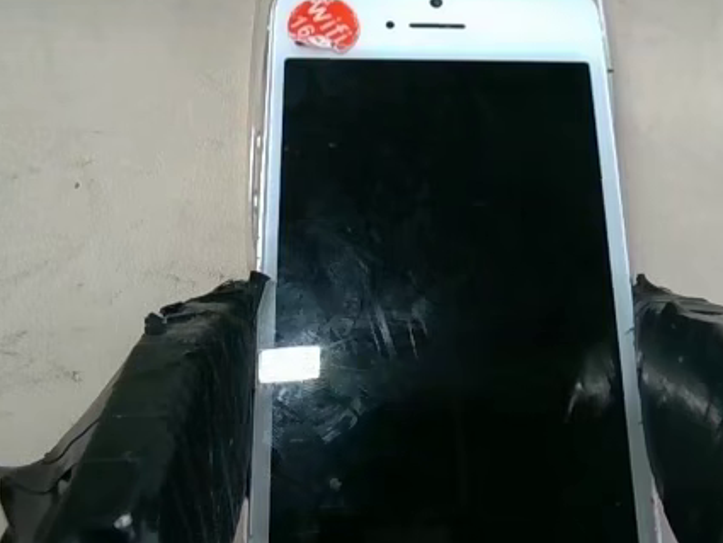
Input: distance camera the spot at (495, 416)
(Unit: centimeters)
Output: 9.6 centimetres
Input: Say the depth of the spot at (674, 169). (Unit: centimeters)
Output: 12.2 centimetres
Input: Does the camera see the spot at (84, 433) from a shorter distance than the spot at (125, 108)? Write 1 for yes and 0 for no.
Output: 1
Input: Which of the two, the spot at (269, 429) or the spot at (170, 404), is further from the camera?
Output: the spot at (269, 429)
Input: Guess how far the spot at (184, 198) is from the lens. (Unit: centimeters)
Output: 11.8 centimetres
